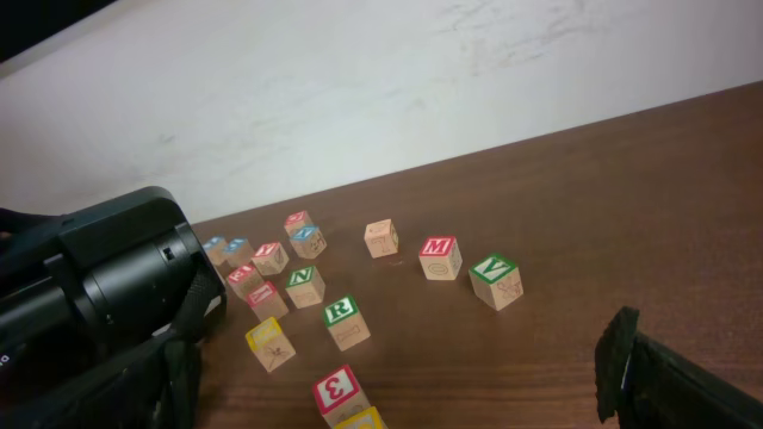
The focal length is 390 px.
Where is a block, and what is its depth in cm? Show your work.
Location: (496, 281)
Endpoints: (483, 261), (511, 301)
Apparent size = √((511 − 483)² + (301 − 261)²) = 49 px
Actual size ≈ 3.9 cm
Distance = focal length × actual size / apparent size = 390 × 3.9 / 49 = 31.0 cm
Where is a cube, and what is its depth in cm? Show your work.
Location: (337, 392)
Endpoints: (319, 407), (358, 385)
Apparent size = √((358 − 319)² + (407 − 385)²) = 45 px
Actual size ≈ 3.0 cm
Distance = focal length × actual size / apparent size = 390 × 3.0 / 45 = 26.0 cm
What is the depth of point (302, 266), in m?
0.491
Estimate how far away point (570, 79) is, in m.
0.529
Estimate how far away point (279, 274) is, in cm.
49.3
